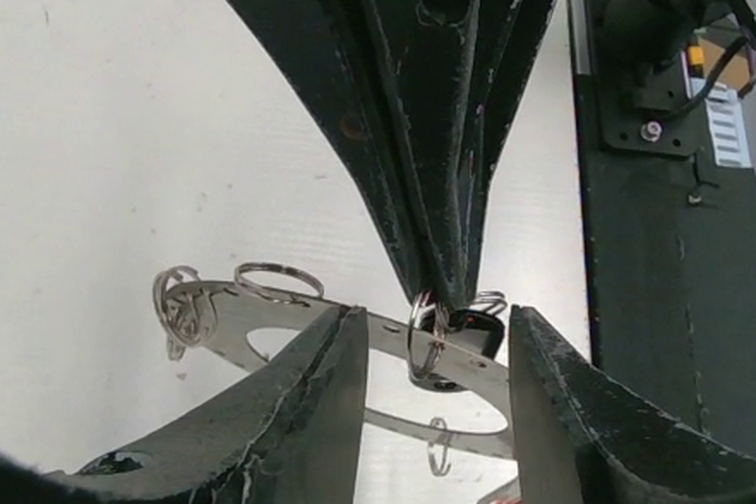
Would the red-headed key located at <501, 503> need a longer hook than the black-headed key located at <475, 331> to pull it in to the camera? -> Yes
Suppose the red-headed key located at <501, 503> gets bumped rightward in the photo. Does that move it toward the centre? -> No
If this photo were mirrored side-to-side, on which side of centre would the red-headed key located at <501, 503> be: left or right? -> Left
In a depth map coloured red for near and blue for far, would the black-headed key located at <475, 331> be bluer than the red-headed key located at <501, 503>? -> No
